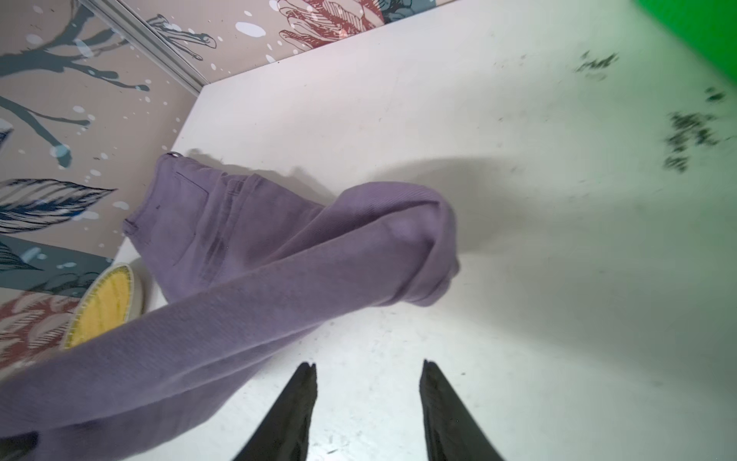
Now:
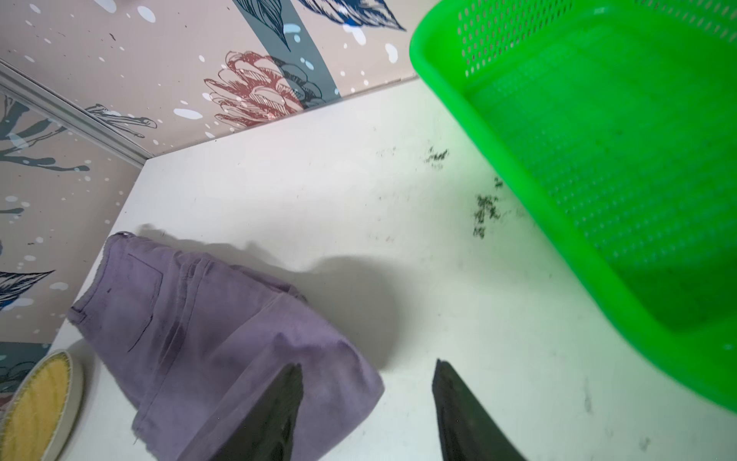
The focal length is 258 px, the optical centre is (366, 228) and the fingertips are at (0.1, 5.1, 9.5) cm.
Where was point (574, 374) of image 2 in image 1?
out of view
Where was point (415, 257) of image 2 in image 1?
[559, 195]
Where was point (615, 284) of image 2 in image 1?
out of view
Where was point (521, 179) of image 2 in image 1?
out of view
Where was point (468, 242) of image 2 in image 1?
[655, 177]
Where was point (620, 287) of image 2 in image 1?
out of view
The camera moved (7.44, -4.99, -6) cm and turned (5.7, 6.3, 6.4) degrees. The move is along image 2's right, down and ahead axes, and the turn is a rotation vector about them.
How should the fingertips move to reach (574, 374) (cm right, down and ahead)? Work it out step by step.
Match in image 1: out of view, so can't triangulate
Estimated depth ≈ 19.7 cm
Right of the camera ≈ 16.0 cm
Down from the camera ≈ 10.4 cm
From the fingertips = (right, down, depth) - fingertips = (16.0, 10.4, 19.7) - (0.1, 5.1, 9.5) = (15.9, 5.3, 10.2) cm
Between the fingers? no
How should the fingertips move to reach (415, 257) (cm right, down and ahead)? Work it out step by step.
Match in image 1: (559, 195)
Lens distortion: small
Without the rotation = (559, 195) rotated by (-5.7, -6.3, -6.4) degrees = (513, 204)
Disparity in x = 513 - 415 = 98 px
Pixels from centre = 513 - 366 = 147 px
Depth = (focal length · move right - pixels from centre · move ahead) / disparity = (258 · 7.44 - 147 · (-6)) / 98 = (1919.52 - (-882)) / 98 = 2801.52 / 98 = 28.6 cm
Right of the camera ≈ 5.5 cm
Down from the camera ≈ 3.0 cm
From the fingertips = (right, down, depth) - fingertips = (5.5, 3.0, 28.6) - (0.1, 5.1, 9.5) = (5.4, -2.1, 19.1) cm
Between the fingers? no
